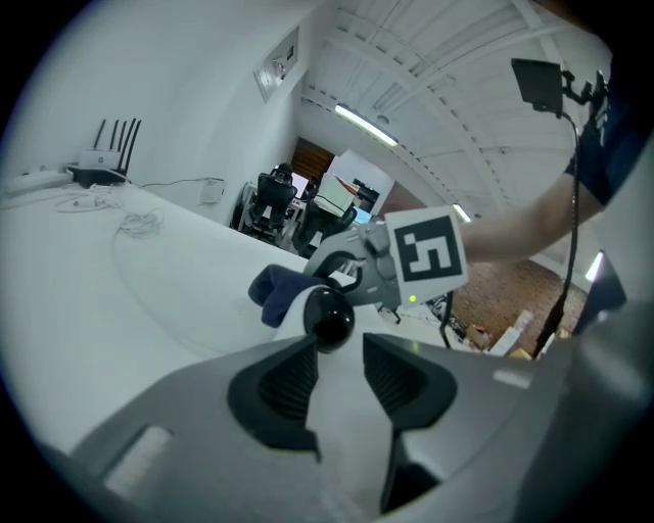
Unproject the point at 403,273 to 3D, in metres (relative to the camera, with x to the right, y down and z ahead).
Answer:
(0.061, 0.013, 0.129)

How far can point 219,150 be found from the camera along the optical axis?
2.648 feet

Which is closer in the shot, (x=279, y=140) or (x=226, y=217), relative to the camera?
(x=226, y=217)

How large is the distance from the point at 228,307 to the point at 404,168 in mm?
4288

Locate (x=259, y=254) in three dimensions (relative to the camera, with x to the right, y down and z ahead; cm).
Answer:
(-19.3, -1.1, 37.4)

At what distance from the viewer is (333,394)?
15.0cm

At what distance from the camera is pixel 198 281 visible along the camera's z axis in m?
0.196

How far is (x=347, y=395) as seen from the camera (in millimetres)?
155

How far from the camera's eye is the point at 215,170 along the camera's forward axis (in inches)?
34.83

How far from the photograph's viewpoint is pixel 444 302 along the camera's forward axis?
3.096m

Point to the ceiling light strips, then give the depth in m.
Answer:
[359, 121], 1.964 m

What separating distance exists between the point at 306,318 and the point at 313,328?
0.011 m

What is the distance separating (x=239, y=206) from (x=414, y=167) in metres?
3.666

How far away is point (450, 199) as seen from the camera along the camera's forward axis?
345.1cm

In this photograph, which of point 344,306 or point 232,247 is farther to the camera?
point 232,247

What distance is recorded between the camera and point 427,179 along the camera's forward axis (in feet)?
10.328

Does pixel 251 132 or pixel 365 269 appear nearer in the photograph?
pixel 365 269

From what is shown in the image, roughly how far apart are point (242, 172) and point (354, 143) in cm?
285.6
